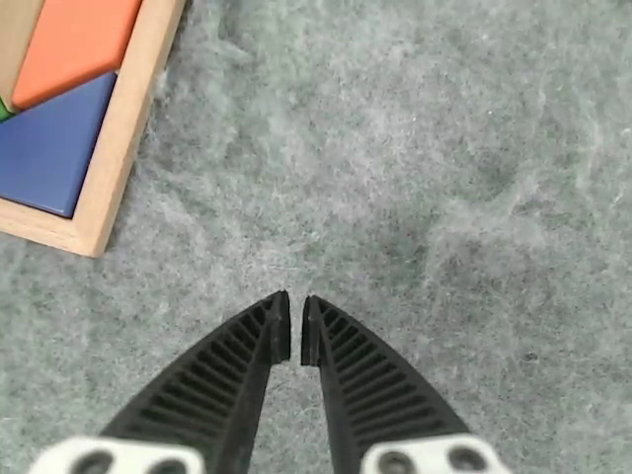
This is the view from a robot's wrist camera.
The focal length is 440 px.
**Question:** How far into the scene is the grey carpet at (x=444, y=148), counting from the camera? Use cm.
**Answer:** That's 16.4 centimeters.

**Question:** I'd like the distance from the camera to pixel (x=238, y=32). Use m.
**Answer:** The camera is 0.157 meters from pixel (x=238, y=32).

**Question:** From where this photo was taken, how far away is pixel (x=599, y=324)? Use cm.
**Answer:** Looks like 17.0 centimeters.

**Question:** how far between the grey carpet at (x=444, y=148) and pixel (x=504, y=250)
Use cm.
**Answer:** roughly 4.4 centimeters

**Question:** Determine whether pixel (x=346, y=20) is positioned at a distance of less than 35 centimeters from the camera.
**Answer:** Yes.

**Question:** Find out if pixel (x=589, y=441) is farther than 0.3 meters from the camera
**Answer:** No.

